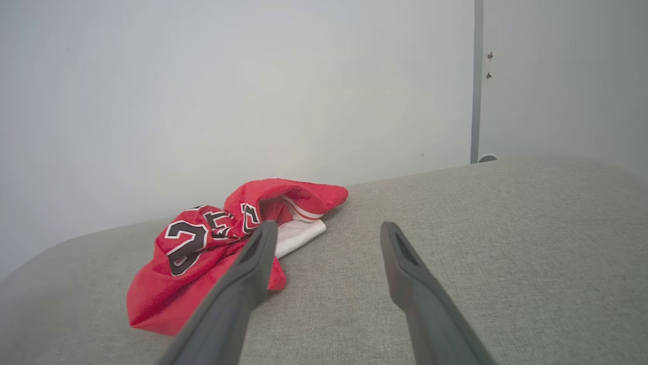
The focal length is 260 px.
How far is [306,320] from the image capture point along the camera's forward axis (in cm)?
22.4

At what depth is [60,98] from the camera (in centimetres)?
58.0

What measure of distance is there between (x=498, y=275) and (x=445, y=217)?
3.51 inches

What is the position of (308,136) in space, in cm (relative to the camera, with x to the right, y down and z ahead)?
(-3.3, -10.1, 57.8)

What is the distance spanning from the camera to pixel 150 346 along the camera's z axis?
24.0 cm

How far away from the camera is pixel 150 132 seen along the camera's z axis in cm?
60.0

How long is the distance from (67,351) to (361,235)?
1.083 feet

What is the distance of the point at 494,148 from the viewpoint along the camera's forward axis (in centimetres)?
61.4

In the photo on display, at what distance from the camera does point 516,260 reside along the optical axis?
0.749 ft

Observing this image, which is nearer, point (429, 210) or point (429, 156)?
point (429, 210)

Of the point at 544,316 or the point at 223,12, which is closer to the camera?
the point at 544,316

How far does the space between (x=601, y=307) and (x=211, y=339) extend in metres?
0.261

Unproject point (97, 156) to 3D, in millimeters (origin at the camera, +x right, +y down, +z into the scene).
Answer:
(-554, -62, 636)

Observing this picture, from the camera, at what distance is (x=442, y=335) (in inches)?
2.52

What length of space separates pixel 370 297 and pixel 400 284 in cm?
16.0

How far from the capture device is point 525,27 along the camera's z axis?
502 mm

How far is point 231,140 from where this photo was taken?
1.948ft

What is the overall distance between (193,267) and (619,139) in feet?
2.934

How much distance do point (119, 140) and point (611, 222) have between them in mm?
855

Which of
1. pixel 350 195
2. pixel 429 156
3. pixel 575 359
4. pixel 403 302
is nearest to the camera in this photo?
pixel 403 302

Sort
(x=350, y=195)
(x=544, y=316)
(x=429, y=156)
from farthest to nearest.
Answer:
(x=429, y=156)
(x=350, y=195)
(x=544, y=316)

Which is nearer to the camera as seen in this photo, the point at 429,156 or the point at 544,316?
the point at 544,316

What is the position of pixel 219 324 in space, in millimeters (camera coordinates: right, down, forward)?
(-26, 36, 67)
